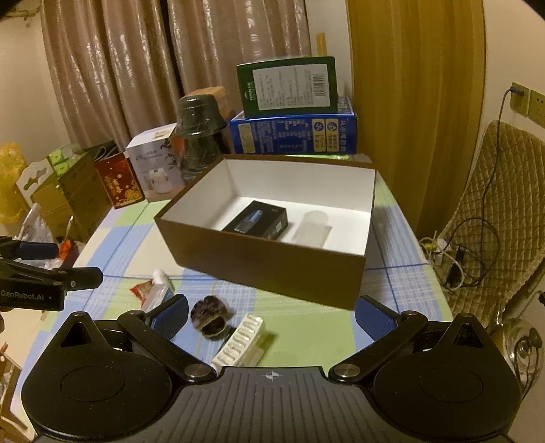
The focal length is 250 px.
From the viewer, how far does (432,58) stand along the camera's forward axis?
1.648 feet

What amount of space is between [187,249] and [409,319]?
1.272 feet

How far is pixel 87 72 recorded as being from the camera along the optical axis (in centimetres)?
112.3

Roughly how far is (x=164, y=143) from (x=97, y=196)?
1.019m

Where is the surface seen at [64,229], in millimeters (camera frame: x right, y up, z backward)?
(-1081, 37, -1012)

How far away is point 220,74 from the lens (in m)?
1.245

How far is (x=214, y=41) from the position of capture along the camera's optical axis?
3.635 feet

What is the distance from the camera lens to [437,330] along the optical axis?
0.074 metres

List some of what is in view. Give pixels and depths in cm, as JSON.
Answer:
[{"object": "white blister strip", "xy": [238, 341], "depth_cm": 30.0}, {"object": "dark scrunchie", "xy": [209, 314], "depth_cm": 33.6}, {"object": "red sachet", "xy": [141, 290], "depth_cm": 40.3}, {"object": "black packet", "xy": [259, 220], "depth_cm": 47.0}, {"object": "brown box", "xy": [273, 269], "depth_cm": 35.7}, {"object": "small white bottle", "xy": [159, 277], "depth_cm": 42.9}]

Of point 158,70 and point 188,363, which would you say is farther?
point 158,70

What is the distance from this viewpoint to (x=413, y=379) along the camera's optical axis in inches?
1.91

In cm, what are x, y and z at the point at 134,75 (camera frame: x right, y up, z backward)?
(-85.8, 100.8, -119.6)

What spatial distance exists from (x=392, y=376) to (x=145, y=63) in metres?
1.732

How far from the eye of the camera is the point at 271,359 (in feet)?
1.032

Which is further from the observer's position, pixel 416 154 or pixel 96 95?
pixel 96 95

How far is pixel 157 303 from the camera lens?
34.6 cm

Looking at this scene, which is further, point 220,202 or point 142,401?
point 220,202

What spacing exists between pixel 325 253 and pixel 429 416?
10.26 inches
